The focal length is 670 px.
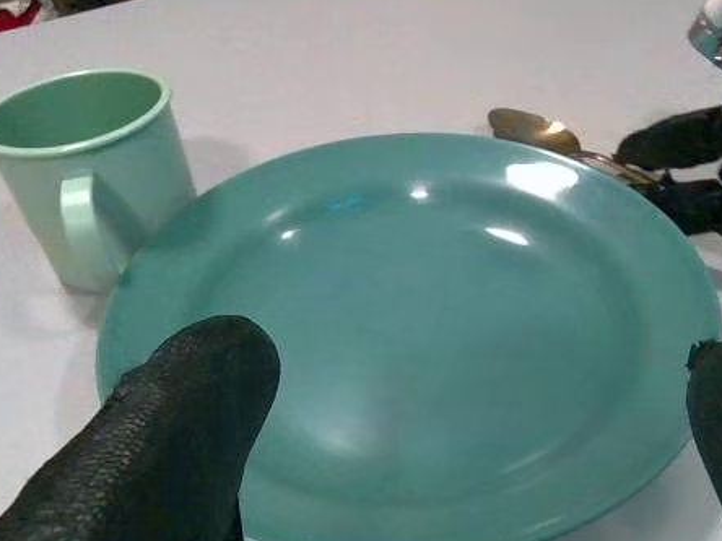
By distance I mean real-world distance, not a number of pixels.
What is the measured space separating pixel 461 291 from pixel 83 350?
16.3 centimetres

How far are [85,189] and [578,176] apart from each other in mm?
210

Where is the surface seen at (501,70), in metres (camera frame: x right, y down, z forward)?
(0.101, -0.143, 0.468)

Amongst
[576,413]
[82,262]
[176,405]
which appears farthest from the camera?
[82,262]

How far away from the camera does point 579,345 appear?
0.814 ft

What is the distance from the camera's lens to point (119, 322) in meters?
0.26

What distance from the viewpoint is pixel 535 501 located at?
18.6 cm

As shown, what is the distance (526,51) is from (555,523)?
0.40 meters

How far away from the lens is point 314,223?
0.32 m

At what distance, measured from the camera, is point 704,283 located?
236 millimetres

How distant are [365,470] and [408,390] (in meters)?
0.04

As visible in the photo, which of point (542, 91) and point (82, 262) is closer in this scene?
point (82, 262)

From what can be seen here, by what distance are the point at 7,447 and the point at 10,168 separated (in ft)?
0.36

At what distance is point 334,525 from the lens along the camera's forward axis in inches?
7.39

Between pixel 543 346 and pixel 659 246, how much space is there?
0.07m

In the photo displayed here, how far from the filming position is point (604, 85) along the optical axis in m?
0.44

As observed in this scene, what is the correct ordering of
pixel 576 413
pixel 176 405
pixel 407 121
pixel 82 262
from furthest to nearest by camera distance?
pixel 407 121 > pixel 82 262 > pixel 576 413 > pixel 176 405

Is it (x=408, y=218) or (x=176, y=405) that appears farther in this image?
(x=408, y=218)

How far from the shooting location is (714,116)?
10.91 inches

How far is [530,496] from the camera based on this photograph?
19.0 cm

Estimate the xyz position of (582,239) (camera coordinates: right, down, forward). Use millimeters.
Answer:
(98, -14, 283)

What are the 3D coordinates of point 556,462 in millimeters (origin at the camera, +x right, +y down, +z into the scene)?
(63, 62, 204)

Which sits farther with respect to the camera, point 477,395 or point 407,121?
point 407,121
